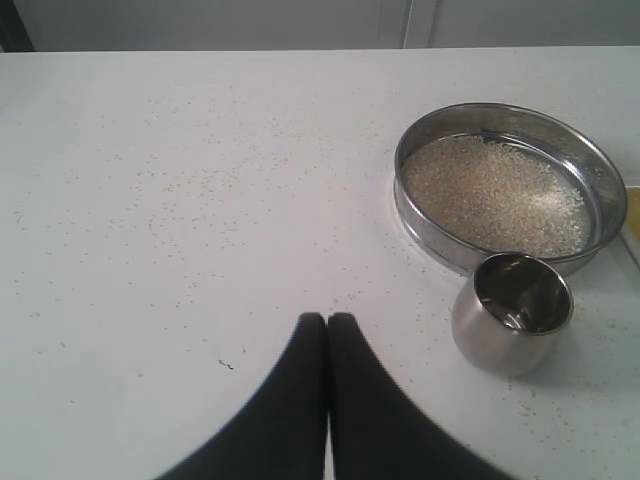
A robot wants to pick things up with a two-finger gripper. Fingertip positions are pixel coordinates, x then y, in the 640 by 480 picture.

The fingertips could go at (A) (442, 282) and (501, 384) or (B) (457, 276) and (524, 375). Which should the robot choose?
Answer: B

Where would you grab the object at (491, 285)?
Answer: [[453, 276], [571, 346]]

